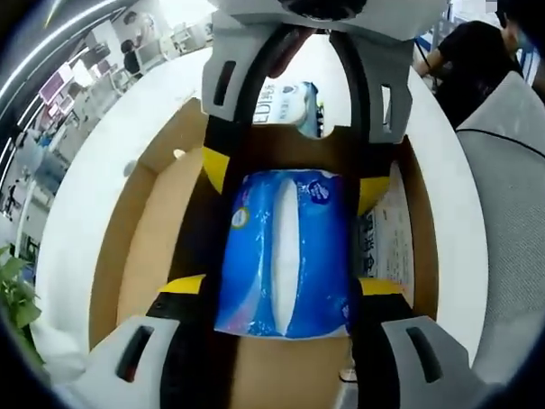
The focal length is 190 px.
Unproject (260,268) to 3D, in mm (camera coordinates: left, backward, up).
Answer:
(8, -119, -41)

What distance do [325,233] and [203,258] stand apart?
85mm

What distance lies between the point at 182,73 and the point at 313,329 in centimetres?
72.2

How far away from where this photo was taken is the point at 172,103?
1.218 ft

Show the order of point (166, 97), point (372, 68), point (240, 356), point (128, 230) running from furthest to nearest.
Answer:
point (166, 97) > point (128, 230) > point (240, 356) > point (372, 68)

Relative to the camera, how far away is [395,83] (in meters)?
0.06

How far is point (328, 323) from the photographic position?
10.2cm

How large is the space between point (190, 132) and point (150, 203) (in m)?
0.11

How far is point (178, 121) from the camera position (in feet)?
0.50

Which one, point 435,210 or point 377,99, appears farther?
point 435,210

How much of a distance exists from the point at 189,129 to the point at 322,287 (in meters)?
0.17

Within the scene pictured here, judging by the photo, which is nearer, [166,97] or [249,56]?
[249,56]

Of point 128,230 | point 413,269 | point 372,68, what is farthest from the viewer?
point 128,230

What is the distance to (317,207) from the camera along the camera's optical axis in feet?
0.42

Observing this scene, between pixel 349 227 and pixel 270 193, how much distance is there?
63mm

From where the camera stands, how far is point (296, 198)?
0.14 meters

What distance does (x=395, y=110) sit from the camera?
0.07m

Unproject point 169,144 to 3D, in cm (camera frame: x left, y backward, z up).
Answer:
(11.2, -18.0, 6.4)

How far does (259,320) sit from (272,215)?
72 mm

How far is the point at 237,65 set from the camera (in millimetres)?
75

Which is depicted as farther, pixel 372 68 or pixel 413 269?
pixel 413 269

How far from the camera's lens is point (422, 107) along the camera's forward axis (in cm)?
24.3

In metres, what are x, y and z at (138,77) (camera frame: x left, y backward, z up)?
(1.973, -1.795, 1.810)
